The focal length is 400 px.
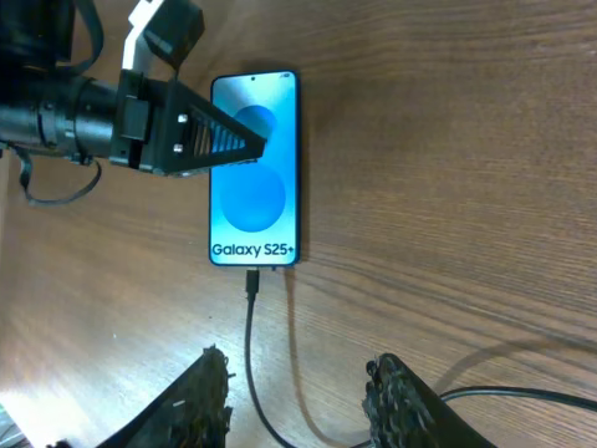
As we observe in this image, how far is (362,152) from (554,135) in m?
0.12

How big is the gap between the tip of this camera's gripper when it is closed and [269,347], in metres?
0.26

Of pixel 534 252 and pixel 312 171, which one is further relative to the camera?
pixel 312 171

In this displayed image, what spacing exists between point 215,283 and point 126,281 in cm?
16.9

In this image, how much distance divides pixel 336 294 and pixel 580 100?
191 millimetres

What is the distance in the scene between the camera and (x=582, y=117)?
20.8 cm

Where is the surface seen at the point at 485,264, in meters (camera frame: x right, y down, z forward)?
(0.110, 0.024, 0.235)

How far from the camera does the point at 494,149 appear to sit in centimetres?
23.5

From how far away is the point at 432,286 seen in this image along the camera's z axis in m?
0.25

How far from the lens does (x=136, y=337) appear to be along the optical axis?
1.549 feet

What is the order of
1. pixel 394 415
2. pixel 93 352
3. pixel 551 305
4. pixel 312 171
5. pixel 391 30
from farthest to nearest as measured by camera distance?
pixel 93 352 → pixel 312 171 → pixel 391 30 → pixel 551 305 → pixel 394 415

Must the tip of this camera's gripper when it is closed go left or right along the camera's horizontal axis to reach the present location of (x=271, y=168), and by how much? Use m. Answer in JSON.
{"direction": "left", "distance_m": 0.023}

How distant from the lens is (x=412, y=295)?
263 millimetres

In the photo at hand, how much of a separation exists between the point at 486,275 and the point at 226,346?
239 mm

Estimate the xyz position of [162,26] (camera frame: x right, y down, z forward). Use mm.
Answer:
(-97, -141, 288)

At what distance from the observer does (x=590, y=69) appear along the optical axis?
0.679 ft

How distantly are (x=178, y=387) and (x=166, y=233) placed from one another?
39.2cm

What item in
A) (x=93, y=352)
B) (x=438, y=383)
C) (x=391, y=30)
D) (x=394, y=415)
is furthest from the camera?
(x=93, y=352)

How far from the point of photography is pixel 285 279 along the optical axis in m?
0.33

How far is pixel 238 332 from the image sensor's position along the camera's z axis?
36.4 cm

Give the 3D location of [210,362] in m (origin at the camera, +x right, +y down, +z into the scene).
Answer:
(-0.018, 0.029, 0.084)

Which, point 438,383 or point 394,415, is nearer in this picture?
point 394,415

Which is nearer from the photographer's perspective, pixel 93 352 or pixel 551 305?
pixel 551 305

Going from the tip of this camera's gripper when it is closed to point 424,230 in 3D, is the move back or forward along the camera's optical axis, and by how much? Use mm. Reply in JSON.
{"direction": "forward", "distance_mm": 165}

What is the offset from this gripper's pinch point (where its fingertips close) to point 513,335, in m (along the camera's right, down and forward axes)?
(0.120, 0.028, 0.129)

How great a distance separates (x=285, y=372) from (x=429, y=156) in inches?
7.94

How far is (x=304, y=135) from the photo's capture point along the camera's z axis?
12.86 inches
